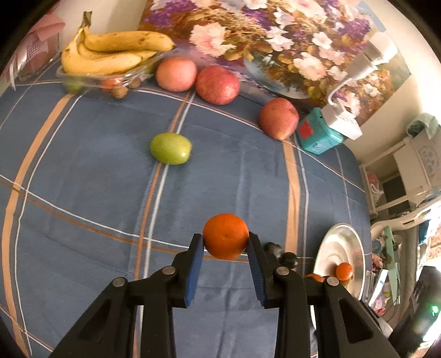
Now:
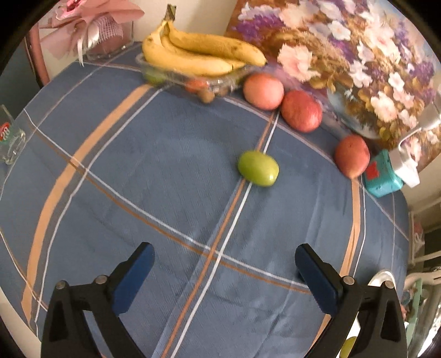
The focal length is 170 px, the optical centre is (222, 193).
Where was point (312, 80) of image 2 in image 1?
[227, 53]
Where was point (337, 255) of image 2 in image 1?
[278, 218]
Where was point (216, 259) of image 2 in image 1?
[146, 245]
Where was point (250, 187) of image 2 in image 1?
[166, 169]
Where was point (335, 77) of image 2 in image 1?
[251, 46]
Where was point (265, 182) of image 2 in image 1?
[178, 160]
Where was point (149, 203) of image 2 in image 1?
[80, 207]
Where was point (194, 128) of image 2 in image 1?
[110, 126]
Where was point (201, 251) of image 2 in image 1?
[131, 240]
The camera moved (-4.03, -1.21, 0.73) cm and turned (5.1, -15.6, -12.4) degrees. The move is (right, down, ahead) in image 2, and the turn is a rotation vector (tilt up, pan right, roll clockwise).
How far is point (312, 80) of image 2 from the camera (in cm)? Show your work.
In image 1: (227, 53)
Lens distortion: too large to triangulate
Depth by eye ≈ 23.3 cm
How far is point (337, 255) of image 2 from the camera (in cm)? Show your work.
In image 1: (278, 218)
Lens distortion: too large to triangulate
Depth by eye ≈ 20.0 cm
